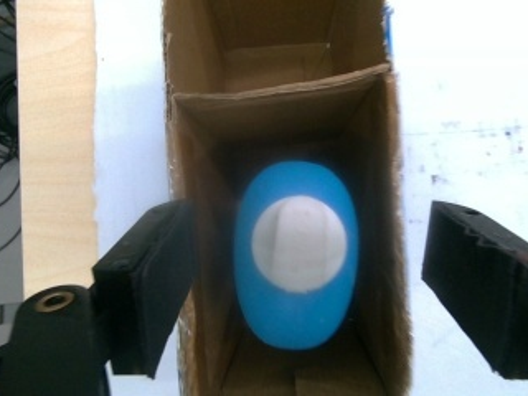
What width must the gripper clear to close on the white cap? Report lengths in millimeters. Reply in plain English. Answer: The white cap is approximately 32 mm in width.
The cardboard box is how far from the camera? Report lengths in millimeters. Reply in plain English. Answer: By my estimate, the cardboard box is 314 mm from the camera.
